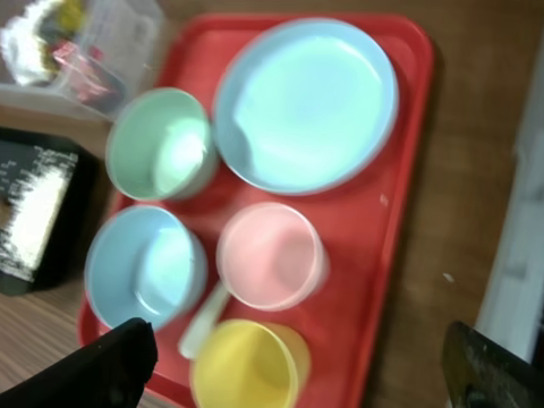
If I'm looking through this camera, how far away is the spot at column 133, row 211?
Approx. 0.373 meters
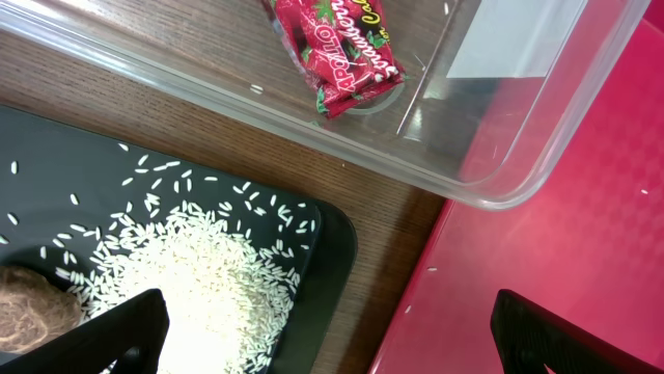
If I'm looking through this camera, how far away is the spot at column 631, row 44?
Approx. 0.218 meters
